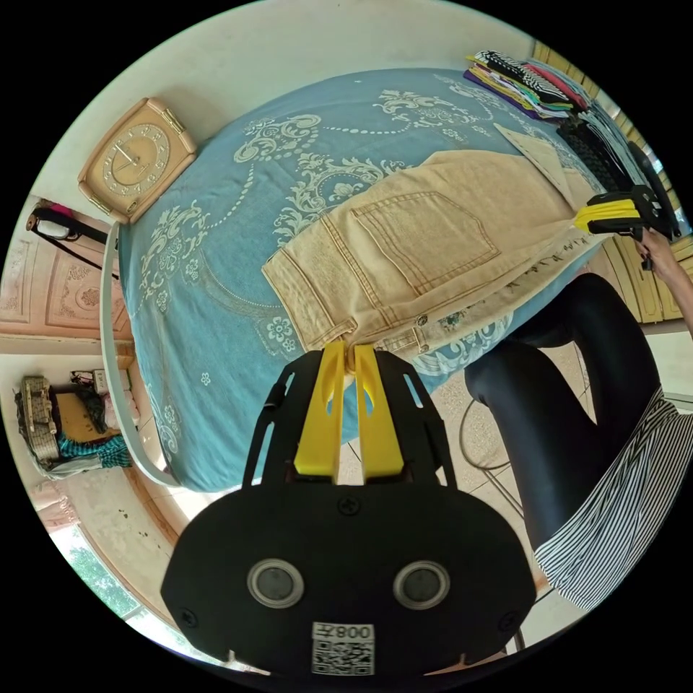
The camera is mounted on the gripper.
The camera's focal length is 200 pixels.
In the depth comparison of the surface at (285, 186) and the surface at (475, 337), the closer one is the surface at (475, 337).
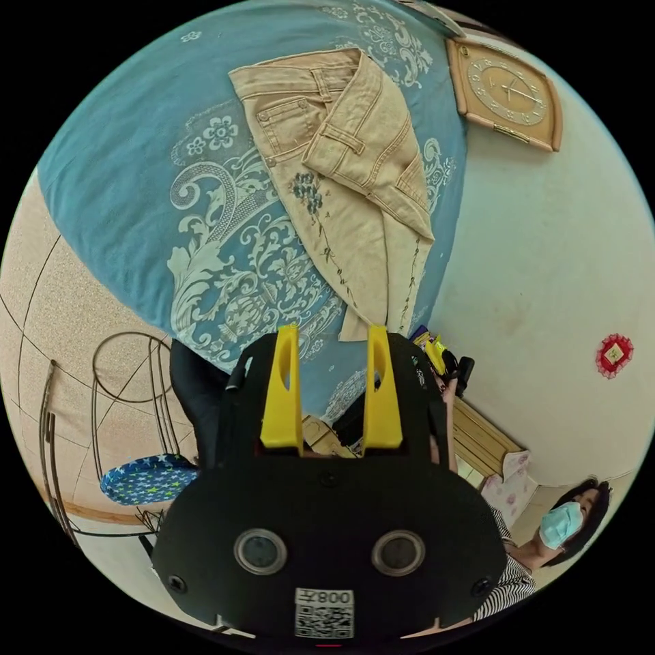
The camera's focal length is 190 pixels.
In the depth comparison of the surface at (246, 252) and the surface at (473, 466), the closer one is the surface at (246, 252).
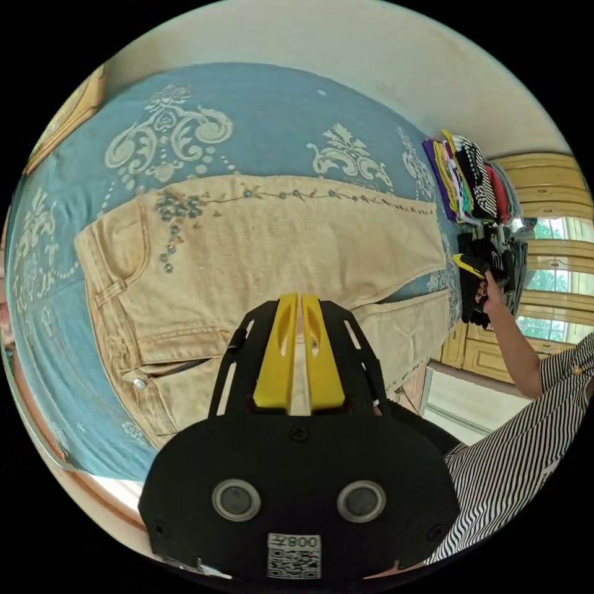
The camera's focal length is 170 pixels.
In the depth comparison of the surface at (231, 239) and the surface at (430, 387), the closer one is the surface at (231, 239).
